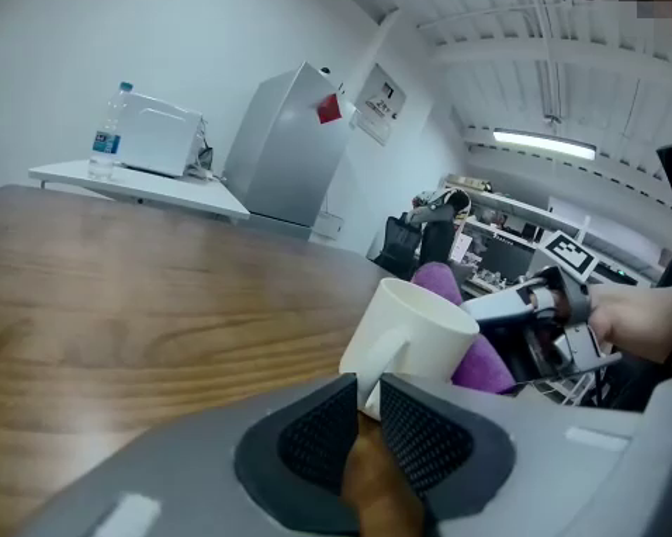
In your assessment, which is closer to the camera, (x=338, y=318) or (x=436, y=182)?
(x=338, y=318)

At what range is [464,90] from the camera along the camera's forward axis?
6.433 ft

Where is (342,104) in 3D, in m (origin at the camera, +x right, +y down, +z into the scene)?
(0.013, -1.011, 1.123)

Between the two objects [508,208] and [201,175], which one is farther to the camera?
[508,208]

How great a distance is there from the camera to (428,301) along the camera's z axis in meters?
0.157

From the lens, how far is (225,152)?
1375 millimetres

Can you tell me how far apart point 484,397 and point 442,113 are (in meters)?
3.331

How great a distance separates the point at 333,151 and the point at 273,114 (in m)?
0.444

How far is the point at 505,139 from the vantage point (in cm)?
185.5

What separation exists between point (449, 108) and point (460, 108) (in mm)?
277

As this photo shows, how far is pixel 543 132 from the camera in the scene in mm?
1734

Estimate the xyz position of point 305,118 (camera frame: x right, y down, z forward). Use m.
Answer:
(-0.187, -0.832, 1.047)

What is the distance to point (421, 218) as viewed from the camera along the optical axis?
122.3cm

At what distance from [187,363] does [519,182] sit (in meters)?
4.116

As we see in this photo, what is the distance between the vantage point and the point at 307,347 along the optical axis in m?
0.199

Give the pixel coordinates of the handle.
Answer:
[363,378]

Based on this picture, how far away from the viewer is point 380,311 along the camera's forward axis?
0.141 meters
